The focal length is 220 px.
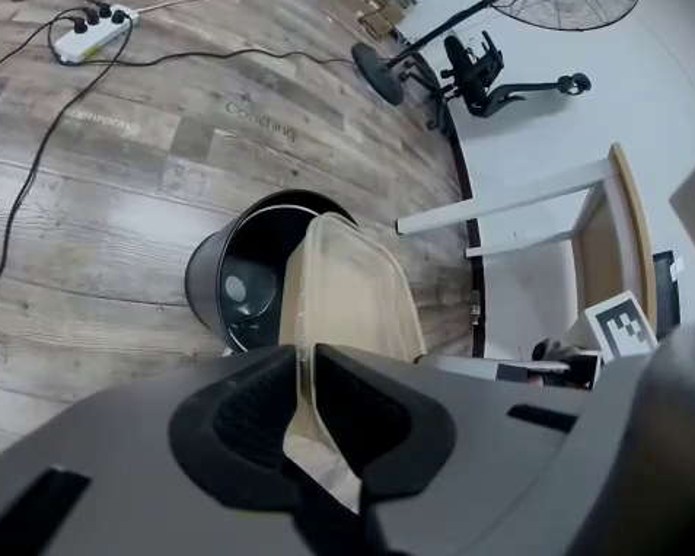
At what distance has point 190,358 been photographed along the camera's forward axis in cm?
36.7

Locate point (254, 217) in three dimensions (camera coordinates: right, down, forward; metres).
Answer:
(-0.116, -0.075, 0.255)

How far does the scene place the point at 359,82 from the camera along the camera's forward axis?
0.812 meters

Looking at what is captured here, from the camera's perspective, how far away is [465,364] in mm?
158

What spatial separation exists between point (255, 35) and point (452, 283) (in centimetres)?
151.0

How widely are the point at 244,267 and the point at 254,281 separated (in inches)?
1.52

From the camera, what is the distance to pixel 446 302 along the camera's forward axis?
122.7cm

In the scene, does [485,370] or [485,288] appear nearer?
[485,370]

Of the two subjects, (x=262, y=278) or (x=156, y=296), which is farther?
(x=262, y=278)

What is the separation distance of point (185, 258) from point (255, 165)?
0.281 meters

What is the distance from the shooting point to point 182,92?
12.43 inches

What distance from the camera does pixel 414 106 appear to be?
1253 millimetres

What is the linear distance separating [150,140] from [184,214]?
18.2cm

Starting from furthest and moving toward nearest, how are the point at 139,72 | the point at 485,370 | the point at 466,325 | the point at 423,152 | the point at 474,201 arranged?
the point at 466,325, the point at 423,152, the point at 474,201, the point at 139,72, the point at 485,370

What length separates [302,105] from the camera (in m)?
0.569

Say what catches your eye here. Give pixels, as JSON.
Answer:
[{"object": "trash bin", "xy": [223, 283]}, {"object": "beige plastic container", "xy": [354, 293]}, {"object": "wooden floor", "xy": [59, 205]}]

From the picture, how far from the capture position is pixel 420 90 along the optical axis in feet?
4.656

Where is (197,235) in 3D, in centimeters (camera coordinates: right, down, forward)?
(-29.9, -7.9, 37.6)
